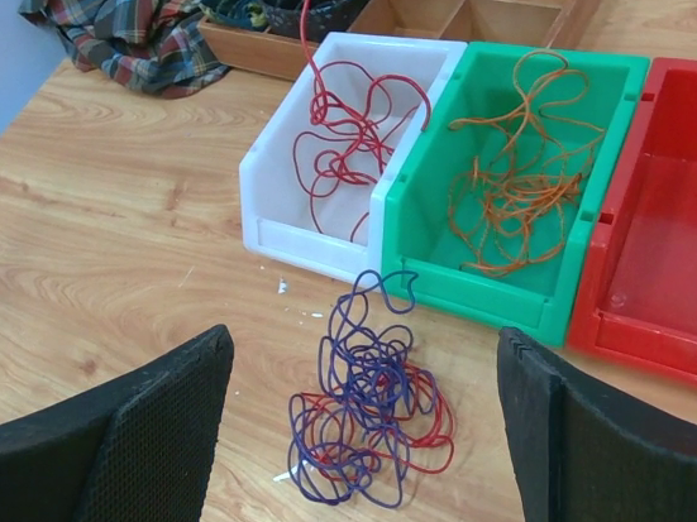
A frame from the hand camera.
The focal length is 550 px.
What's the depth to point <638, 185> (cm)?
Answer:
32 cm.
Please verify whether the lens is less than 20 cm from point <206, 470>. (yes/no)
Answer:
Yes.
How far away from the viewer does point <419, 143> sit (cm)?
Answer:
35 cm.
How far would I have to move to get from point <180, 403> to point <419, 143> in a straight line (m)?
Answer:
0.27 m.
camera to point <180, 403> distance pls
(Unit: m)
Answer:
0.11 m.
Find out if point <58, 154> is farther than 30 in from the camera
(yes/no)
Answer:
No.
